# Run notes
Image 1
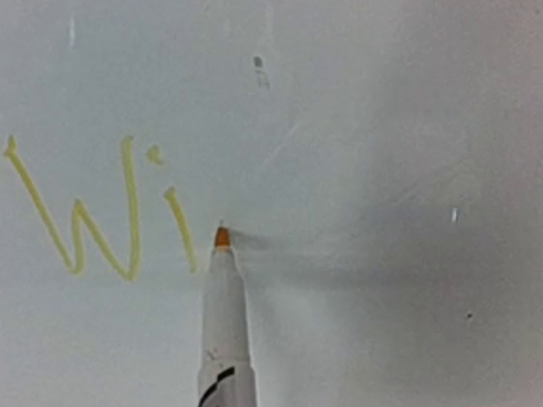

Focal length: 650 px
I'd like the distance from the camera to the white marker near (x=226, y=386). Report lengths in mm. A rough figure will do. 106 millimeters
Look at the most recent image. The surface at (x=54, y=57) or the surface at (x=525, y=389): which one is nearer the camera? the surface at (x=54, y=57)
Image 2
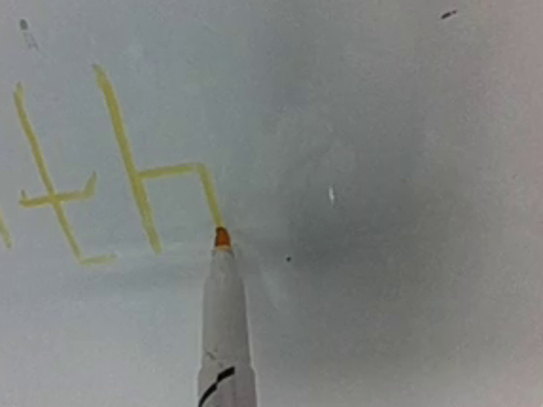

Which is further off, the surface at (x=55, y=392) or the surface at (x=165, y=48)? the surface at (x=55, y=392)
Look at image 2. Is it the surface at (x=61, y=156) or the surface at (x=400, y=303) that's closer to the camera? the surface at (x=61, y=156)
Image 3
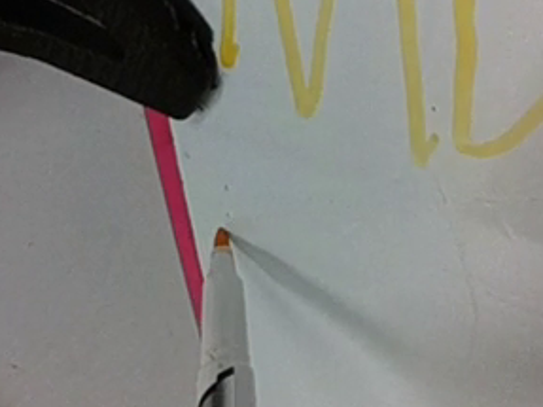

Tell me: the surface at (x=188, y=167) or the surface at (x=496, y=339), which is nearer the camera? the surface at (x=496, y=339)
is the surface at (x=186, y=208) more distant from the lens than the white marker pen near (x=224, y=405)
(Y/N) Y
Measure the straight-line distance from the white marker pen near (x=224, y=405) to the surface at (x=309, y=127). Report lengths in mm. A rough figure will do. 47 millimeters
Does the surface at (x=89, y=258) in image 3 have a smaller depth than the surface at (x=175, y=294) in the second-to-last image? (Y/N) N
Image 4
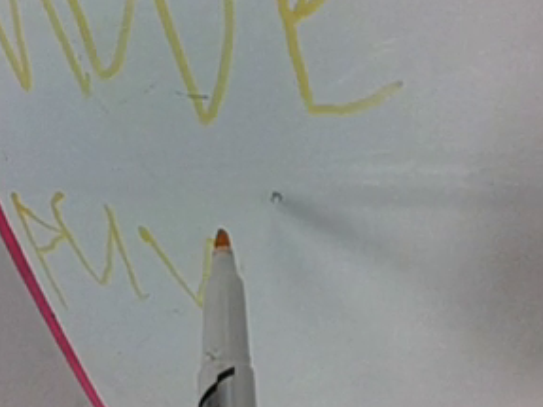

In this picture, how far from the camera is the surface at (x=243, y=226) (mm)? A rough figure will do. 174 millimeters
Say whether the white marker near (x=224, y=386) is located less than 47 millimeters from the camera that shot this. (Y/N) N
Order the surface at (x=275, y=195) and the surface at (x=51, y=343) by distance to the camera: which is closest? the surface at (x=275, y=195)
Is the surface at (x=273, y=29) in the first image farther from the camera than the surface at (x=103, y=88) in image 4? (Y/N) N
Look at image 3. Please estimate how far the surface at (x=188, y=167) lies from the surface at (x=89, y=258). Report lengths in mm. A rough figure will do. 225 millimeters
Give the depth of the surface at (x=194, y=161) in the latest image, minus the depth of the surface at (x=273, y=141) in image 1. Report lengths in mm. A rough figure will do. 41 millimeters
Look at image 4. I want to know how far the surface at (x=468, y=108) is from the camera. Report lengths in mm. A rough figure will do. 129 millimeters
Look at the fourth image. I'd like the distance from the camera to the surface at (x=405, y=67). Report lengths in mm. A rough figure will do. 129 millimeters
